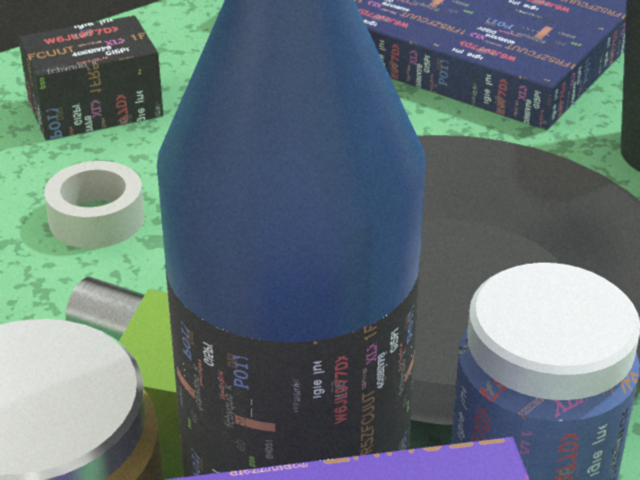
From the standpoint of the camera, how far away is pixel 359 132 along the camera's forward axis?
34.9cm

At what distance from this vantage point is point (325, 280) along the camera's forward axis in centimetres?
36.0

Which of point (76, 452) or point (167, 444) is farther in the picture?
point (167, 444)

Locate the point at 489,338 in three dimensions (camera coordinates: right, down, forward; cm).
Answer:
(5.4, 3.2, 43.0)

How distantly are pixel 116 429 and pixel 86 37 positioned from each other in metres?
0.361

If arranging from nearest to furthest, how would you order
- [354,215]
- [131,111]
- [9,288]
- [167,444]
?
[354,215], [167,444], [9,288], [131,111]

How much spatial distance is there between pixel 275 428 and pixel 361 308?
49 millimetres

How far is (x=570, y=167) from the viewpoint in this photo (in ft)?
2.172

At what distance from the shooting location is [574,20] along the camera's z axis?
0.772 metres

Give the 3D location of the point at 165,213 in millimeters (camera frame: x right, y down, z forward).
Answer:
(-43, -7, 374)

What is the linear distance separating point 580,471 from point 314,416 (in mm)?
107

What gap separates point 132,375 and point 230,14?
0.142 m

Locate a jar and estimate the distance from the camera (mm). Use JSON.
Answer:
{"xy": [550, 370], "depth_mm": 420}

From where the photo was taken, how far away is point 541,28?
76.5 centimetres

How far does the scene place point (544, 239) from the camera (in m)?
0.646

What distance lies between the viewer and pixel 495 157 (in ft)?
2.213

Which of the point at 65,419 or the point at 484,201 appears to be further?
the point at 484,201

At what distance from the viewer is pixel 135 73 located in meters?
0.720
